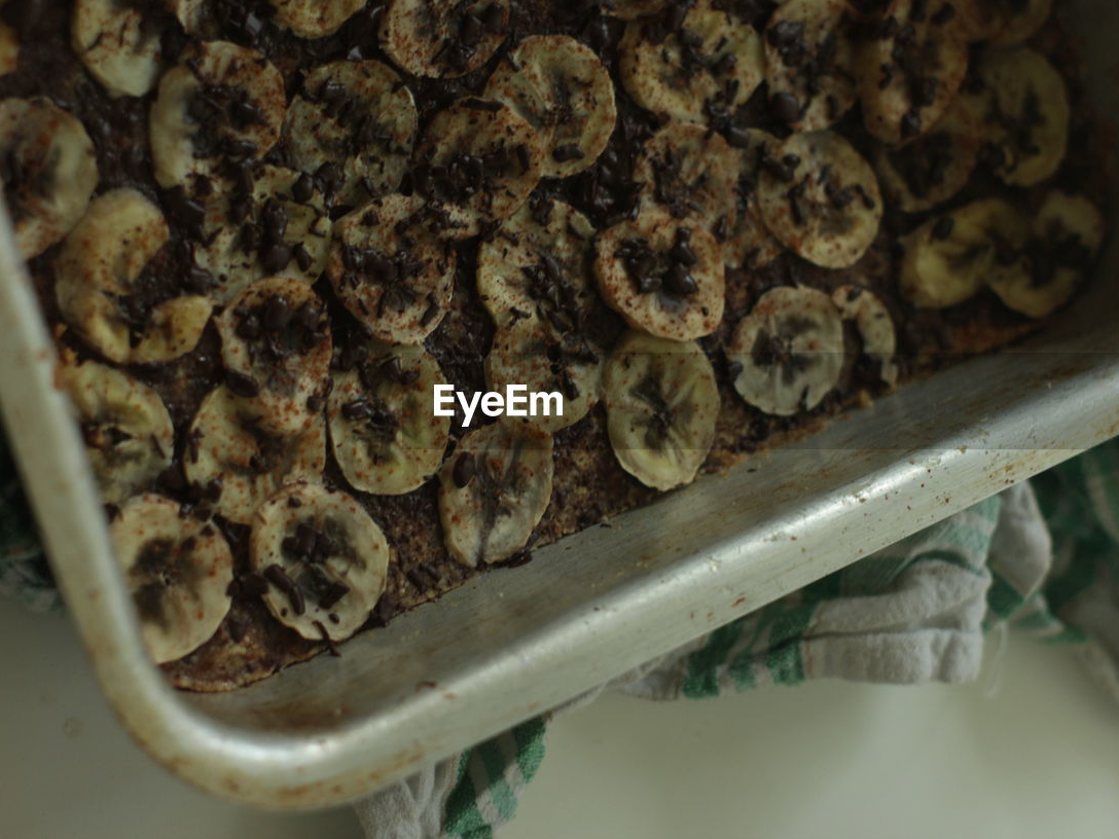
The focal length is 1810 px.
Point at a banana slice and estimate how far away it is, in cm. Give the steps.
Location: (123, 284)
Opposite edges: (92, 204), (156, 362)
Apparent span = √((156 − 92)² + (362 − 204)²) = 170 px
Real span ≈ 3.4 cm
Depth = focal length × real span / apparent span = 1810 × 3.4 / 170 = 36.2 cm
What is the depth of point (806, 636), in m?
0.431
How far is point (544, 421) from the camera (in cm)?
40.1
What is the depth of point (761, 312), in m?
0.422
